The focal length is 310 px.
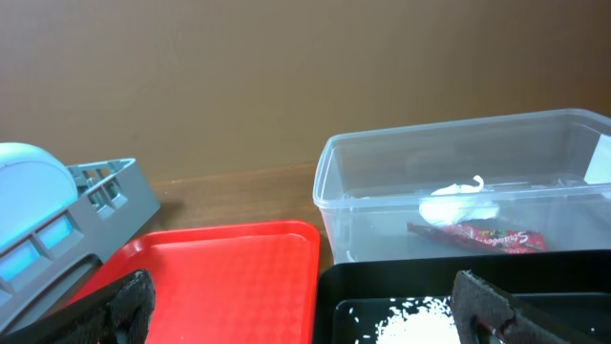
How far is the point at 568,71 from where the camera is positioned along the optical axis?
50.6 cm

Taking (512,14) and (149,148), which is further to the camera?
(149,148)

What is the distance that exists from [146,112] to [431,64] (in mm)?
550

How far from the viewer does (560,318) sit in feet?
0.831

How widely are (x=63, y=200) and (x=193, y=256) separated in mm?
184

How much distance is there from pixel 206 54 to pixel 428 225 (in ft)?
1.577

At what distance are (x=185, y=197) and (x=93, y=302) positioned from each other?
555mm

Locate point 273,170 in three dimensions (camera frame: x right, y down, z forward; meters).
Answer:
(-0.058, -0.002, 0.627)

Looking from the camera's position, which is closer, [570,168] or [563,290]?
[563,290]

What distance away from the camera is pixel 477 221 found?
270mm

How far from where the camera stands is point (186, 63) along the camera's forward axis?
574mm

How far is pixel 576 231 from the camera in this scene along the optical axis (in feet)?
0.847

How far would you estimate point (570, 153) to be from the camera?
384 millimetres

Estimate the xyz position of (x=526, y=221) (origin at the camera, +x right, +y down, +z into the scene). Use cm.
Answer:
(19.2, 4.3, 26.3)

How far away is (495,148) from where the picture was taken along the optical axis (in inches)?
15.79

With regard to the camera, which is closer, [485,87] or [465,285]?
[465,285]

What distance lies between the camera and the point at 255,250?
40.8cm

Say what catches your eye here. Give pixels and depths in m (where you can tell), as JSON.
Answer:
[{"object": "tub", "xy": [383, 191]}, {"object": "black tray", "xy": [383, 286], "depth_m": 0.303}]
